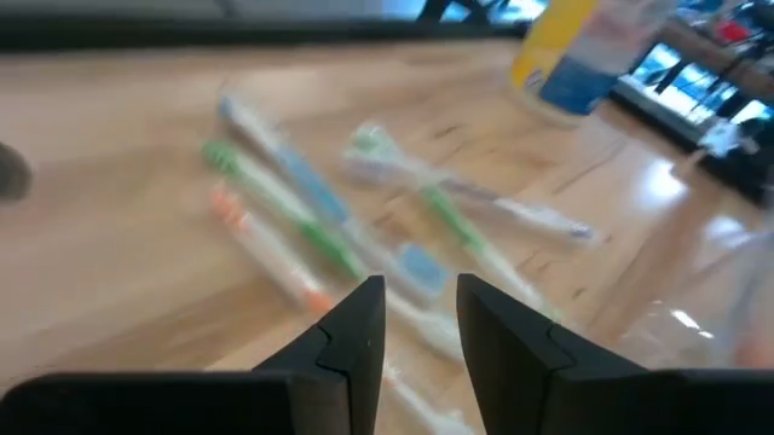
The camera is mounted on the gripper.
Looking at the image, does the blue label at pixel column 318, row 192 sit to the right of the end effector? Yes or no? No
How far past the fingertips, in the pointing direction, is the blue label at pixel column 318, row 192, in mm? 124 mm
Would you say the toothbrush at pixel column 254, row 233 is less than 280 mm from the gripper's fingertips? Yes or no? Yes
